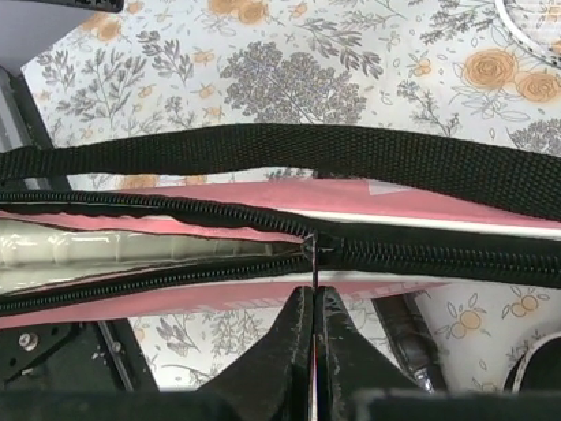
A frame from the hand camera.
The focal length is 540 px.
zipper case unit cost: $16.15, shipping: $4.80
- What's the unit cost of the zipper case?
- $16.15 per unit
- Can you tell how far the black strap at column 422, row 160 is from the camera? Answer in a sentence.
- From the lens, the black strap at column 422, row 160 is about 14.8 cm away.
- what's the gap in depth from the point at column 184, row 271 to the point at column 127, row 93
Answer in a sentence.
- The offset in depth of the point at column 127, row 93 relative to the point at column 184, row 271 is 37.4 cm.
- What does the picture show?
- A dark gripper is at the zipper of a partly open pink bag or case lying on a floral-patterned surface.
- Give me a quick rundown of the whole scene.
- A long pink item with a black zipper and a black webbing strap stretches across the frame, with something pale showing through the open left part of the zipper. It sits on a white surface printed with orange and grey flowers, with the dark gripper coming in from the bottom. Some dark objects are partly visible around the edges.
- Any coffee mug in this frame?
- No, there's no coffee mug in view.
